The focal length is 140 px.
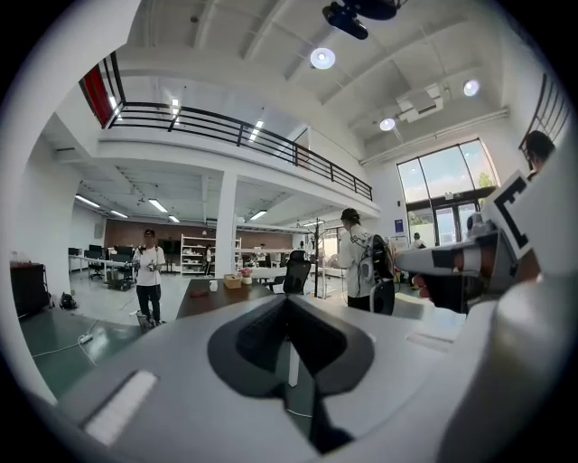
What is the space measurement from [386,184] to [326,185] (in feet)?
12.020

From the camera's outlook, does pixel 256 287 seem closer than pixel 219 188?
Yes

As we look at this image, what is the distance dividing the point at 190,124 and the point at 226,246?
86.13 inches

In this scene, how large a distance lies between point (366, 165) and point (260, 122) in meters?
4.569

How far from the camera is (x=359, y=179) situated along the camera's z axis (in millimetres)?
4478

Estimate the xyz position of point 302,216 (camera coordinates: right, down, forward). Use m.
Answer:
(0.687, -0.600, 5.397)

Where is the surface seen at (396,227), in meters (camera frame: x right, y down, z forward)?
(4.068, -0.150, 4.180)

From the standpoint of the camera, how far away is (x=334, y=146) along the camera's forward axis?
414.8 centimetres

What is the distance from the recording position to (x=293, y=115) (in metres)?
3.204

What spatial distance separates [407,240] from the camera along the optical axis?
12.465ft

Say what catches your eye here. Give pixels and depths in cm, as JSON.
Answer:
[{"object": "table", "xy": [204, 305], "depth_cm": 80.9}]

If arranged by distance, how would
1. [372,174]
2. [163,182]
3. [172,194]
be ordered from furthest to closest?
1. [372,174]
2. [172,194]
3. [163,182]

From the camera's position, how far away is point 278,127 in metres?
4.456

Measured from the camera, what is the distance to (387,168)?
14.891 feet

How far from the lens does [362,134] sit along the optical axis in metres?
4.551

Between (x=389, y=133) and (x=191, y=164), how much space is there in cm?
690.2

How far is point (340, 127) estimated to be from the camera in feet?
13.897

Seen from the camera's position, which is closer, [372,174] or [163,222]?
[163,222]
